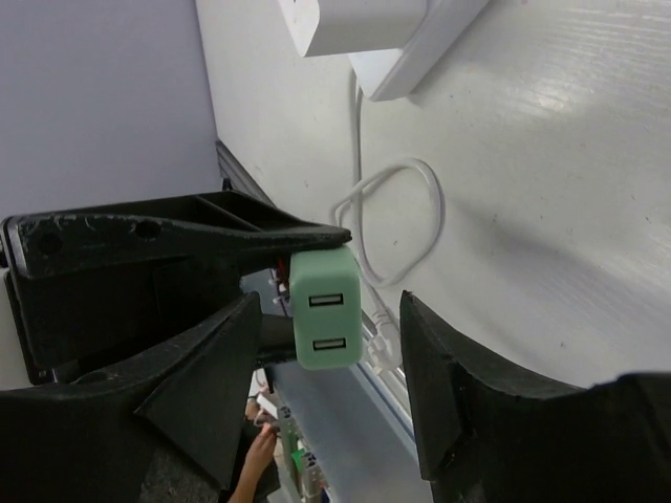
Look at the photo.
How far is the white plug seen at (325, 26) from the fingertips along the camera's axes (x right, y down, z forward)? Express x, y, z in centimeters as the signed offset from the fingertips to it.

-0.2, -11.0, 2.0

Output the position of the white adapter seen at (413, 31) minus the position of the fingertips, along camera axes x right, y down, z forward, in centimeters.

3.9, -12.2, 4.6

